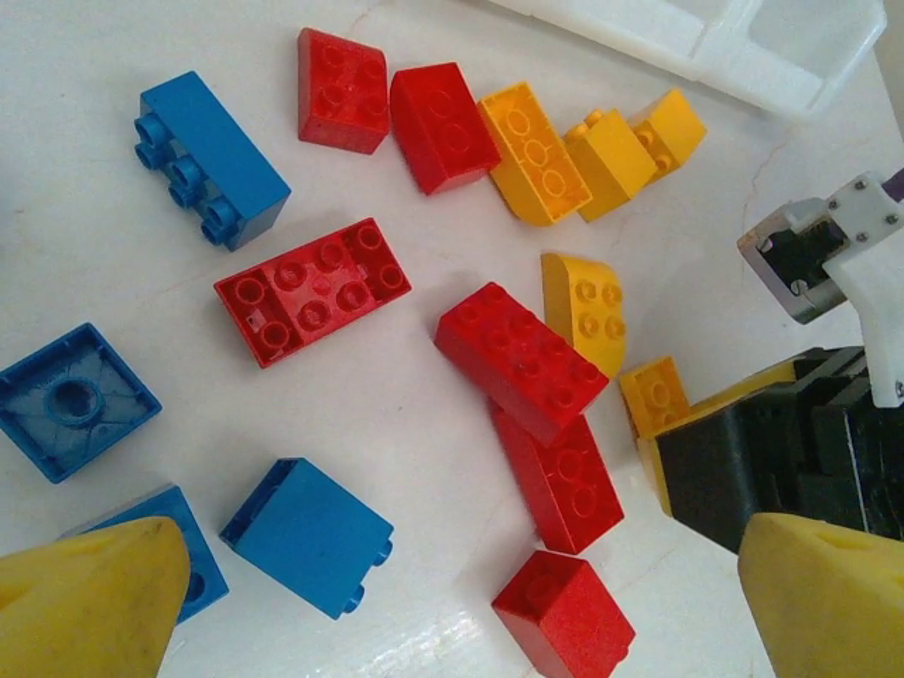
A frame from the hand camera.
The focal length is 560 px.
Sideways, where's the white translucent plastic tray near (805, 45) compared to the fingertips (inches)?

For the white translucent plastic tray near (805, 45): 9.3 in to the right.

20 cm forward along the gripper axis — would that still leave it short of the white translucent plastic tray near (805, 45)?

yes

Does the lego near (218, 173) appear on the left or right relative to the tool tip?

It's left for the lego near (218, 173).

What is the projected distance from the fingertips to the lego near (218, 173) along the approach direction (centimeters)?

That'd be 10.7 cm.

